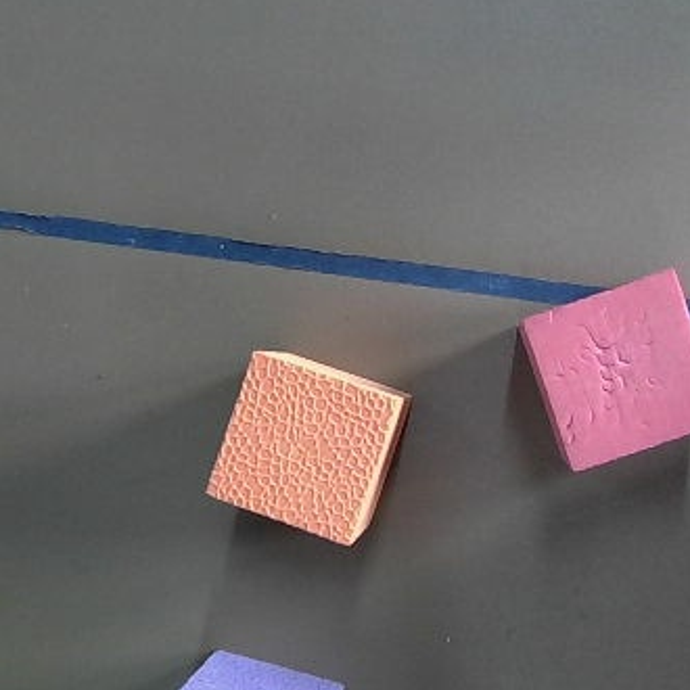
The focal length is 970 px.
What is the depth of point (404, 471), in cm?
42.7
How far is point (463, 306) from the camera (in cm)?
42.6
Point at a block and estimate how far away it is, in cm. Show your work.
Pixel: (615, 356)
Opposite edges: (595, 296), (647, 448)
Size in the image = sqrt((647 - 595)**2 + (448 - 296)**2) = 161 px
Physical size ~ 6.0 cm
Distance = focal length * physical size / size in the image = 970 * 6.0 / 161 = 36.1 cm
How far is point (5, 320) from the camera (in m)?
0.446
